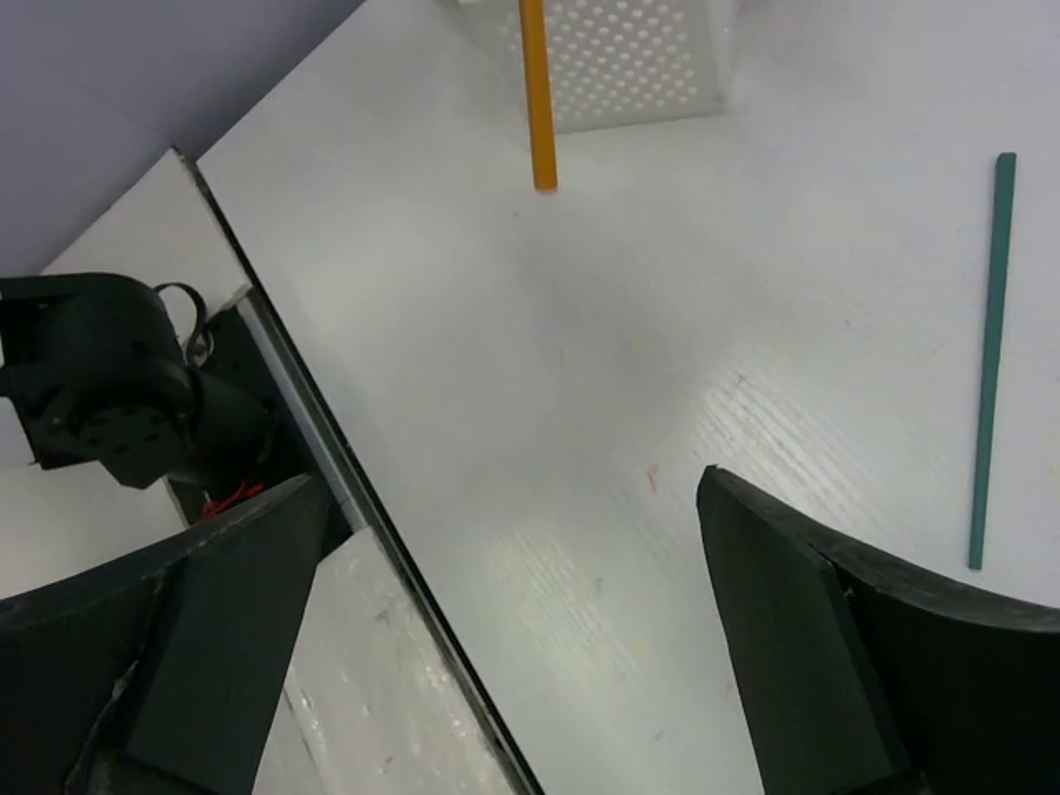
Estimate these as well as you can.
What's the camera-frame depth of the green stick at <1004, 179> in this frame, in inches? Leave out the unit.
11.5
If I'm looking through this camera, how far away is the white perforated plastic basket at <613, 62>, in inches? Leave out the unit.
13.1
